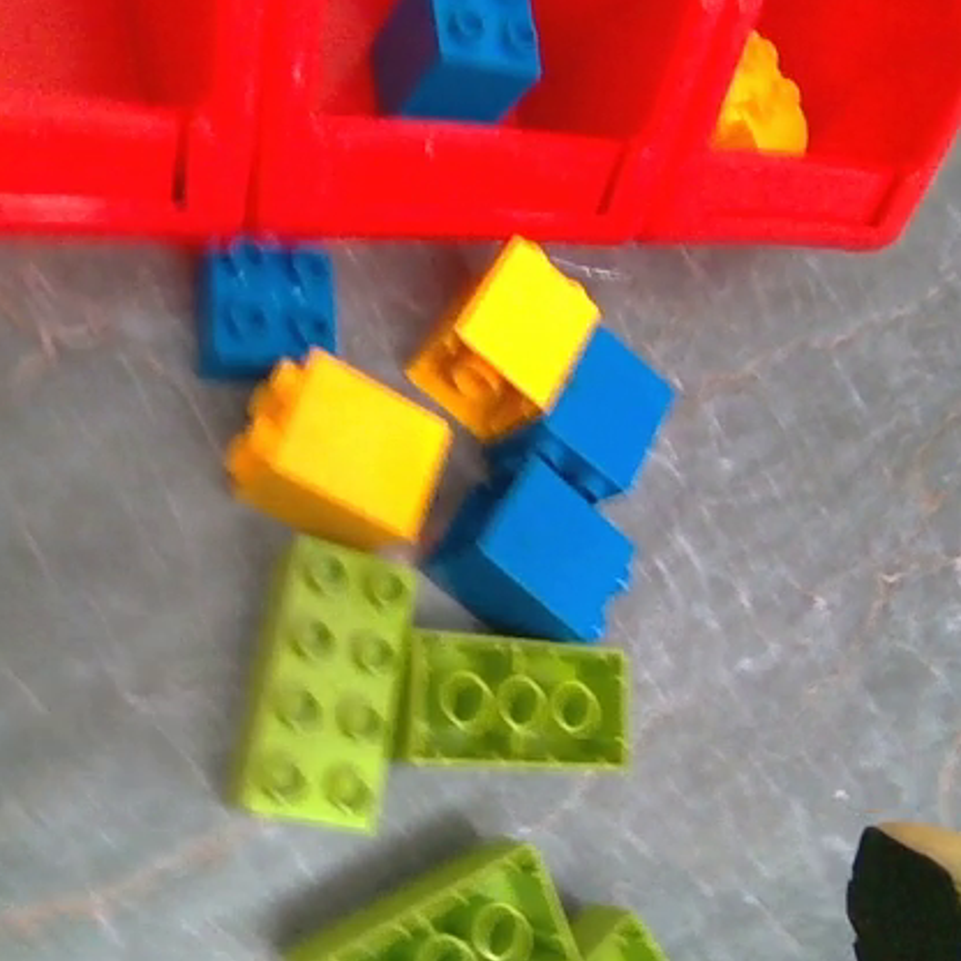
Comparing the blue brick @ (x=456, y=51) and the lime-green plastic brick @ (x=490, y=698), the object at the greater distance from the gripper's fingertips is the blue brick.
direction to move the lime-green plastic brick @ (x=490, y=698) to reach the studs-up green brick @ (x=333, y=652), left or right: left
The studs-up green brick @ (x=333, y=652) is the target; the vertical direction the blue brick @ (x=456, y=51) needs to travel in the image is down.
